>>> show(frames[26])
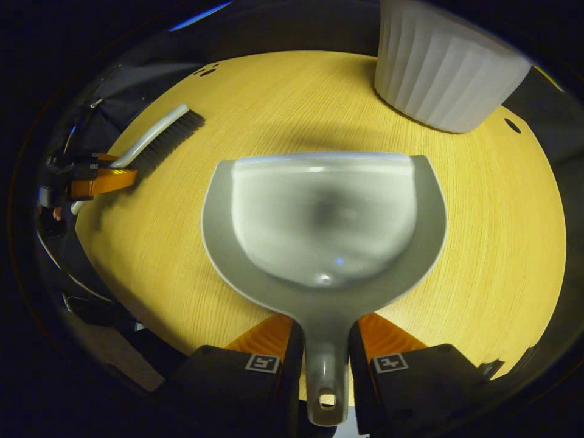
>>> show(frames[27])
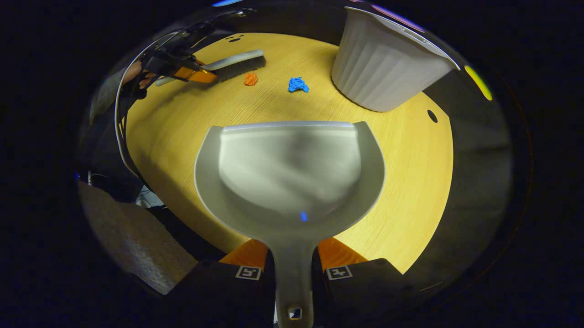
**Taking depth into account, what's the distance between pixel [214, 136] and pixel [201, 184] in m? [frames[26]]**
0.090 metres

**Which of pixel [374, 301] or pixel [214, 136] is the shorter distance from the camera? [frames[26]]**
Pixel [374, 301]

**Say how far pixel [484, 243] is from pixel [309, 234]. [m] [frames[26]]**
0.191 metres

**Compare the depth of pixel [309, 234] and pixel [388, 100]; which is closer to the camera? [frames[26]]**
Pixel [309, 234]

